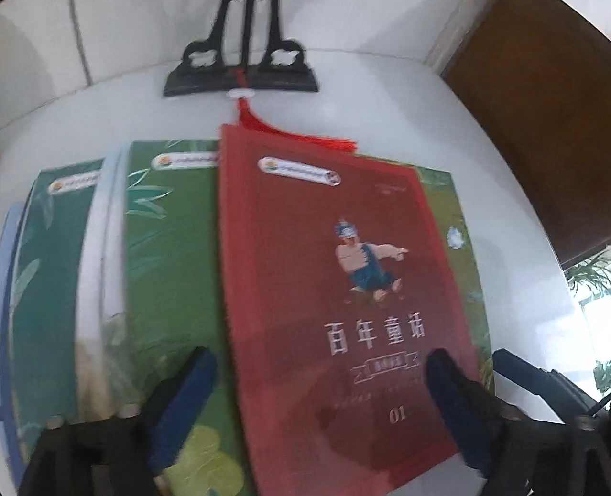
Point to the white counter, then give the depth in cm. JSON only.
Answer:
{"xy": [478, 161], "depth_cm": 29.3}

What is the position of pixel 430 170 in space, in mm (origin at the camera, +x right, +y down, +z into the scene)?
(116, -74, 252)

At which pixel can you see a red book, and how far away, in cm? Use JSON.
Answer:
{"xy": [335, 315], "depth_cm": 14.9}

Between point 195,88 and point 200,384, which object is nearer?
point 200,384

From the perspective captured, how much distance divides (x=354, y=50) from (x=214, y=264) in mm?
369

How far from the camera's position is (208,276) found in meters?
0.13

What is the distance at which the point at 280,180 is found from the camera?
172mm

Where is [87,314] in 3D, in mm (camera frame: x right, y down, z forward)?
(-107, 30, 112)

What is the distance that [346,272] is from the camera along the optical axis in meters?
0.16

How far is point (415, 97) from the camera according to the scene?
321mm

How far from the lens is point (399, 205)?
212 mm

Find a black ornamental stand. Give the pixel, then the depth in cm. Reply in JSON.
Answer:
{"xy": [248, 70], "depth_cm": 25.3}

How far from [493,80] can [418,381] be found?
1.371ft

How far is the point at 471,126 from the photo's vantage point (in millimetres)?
325

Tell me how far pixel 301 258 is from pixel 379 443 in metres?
0.11

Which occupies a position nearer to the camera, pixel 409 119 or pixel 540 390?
pixel 540 390

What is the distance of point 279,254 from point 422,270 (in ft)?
0.34

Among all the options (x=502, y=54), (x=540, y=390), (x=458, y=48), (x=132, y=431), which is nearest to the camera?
(x=132, y=431)

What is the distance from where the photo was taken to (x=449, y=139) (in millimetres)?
296

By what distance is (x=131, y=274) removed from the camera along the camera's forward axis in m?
0.12
